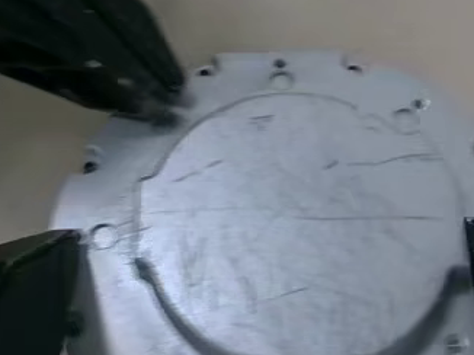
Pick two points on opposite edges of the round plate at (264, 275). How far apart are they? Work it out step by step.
Real size ≈ 6.4 cm
Edges: (83, 280), (467, 271)
Size in the image = sqrt((467 - 83)^2 + (280 - 271)^2) = 384 px
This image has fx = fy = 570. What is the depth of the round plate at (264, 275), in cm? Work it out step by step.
Distance from the camera = focal length * real size / size in the image = 570 * 6.4 / 384 = 9.5 cm
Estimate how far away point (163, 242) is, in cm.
9.7
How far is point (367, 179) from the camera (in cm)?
10.0
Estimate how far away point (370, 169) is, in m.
0.101
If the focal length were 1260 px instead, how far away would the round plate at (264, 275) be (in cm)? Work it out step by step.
Distance from the camera = focal length * real size / size in the image = 1260 * 6.4 / 384 = 21.0 cm
